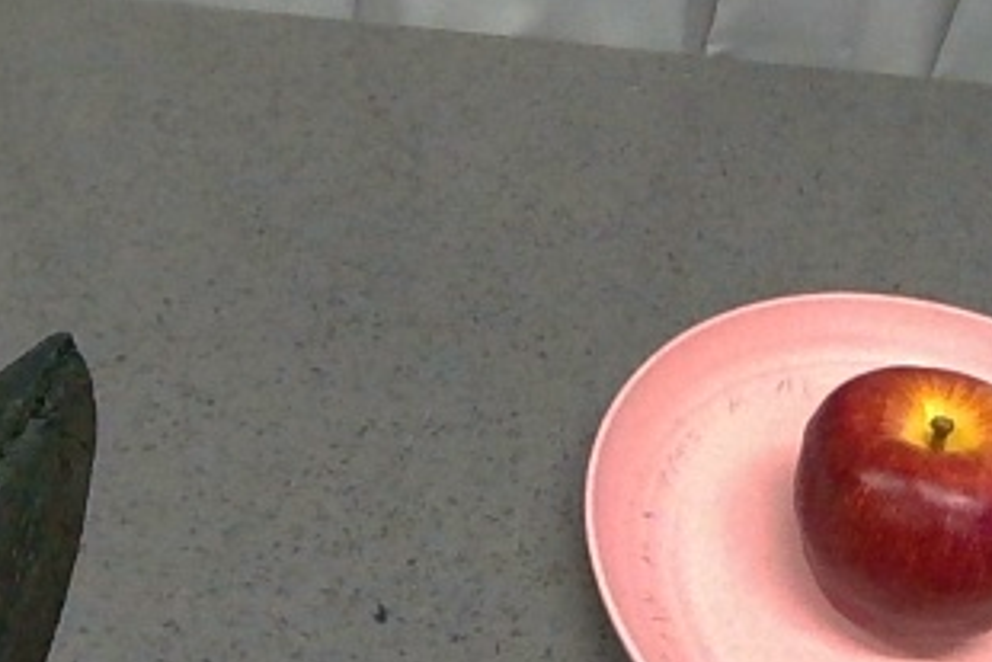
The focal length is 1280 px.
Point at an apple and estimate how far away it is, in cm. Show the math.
Location: (926, 484)
Edge pixels: (924, 369), (924, 647)
Size in the image = 647 - 369 = 278 px
Real size ~ 8.3 cm
Depth = focal length * real size / size in the image = 1280 * 8.3 / 278 = 38.2 cm
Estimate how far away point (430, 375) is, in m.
0.50
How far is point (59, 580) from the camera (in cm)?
9.2
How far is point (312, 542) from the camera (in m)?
0.43
